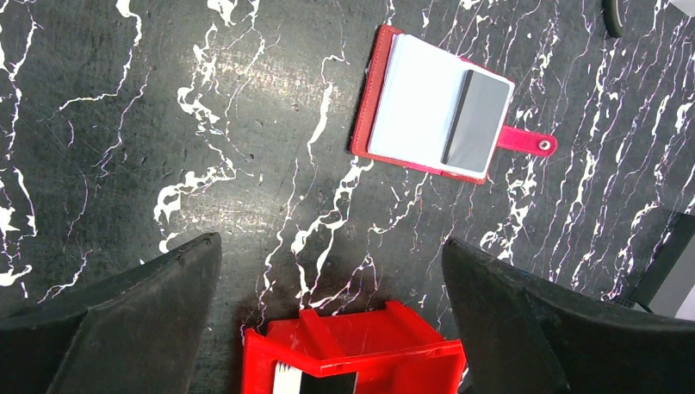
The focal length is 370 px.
**Question:** Looking at this photo, what's the depth of the grey credit card?
**Answer:** Around 346 millimeters

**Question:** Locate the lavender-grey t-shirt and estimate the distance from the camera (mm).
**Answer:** Not in view

